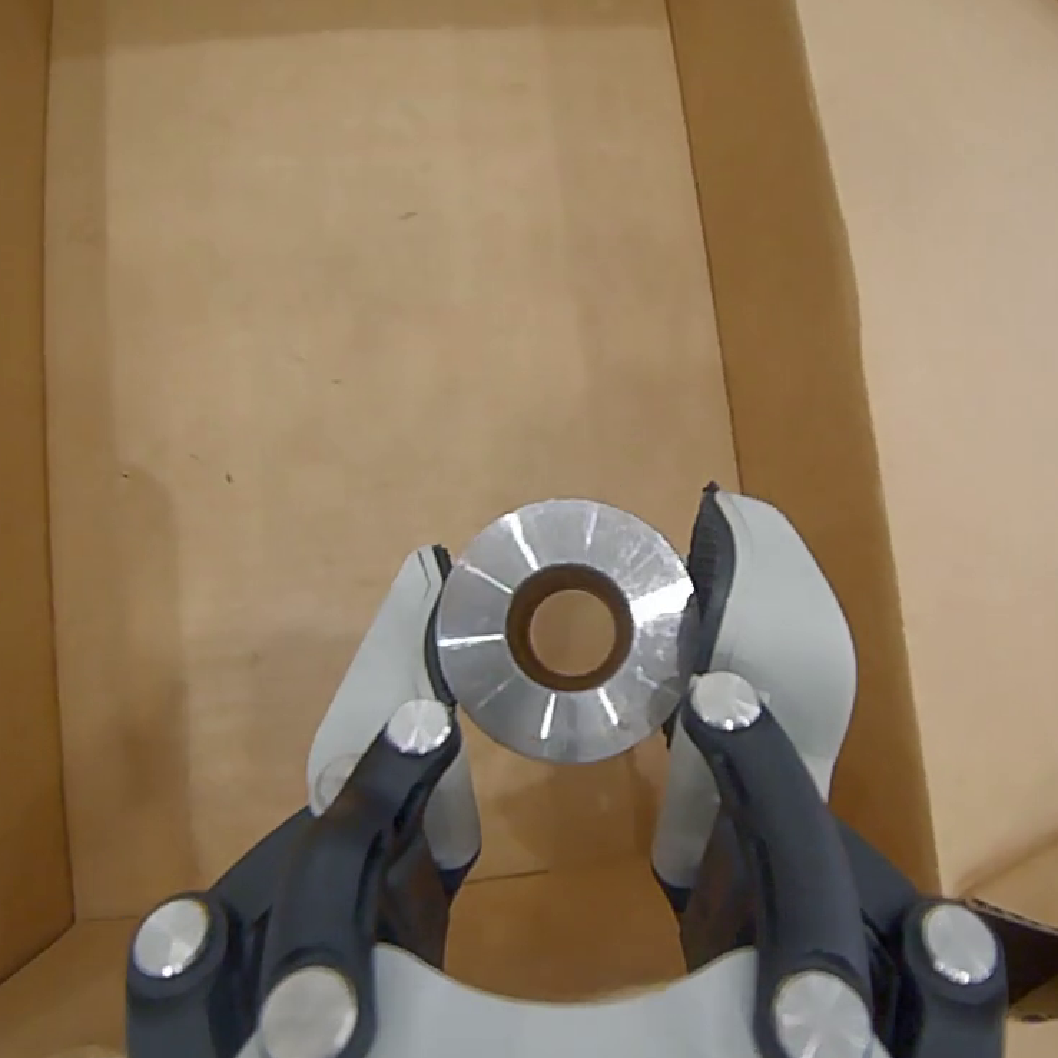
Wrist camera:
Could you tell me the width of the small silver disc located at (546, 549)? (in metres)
~0.04 meters

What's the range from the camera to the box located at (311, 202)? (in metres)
~0.21 meters

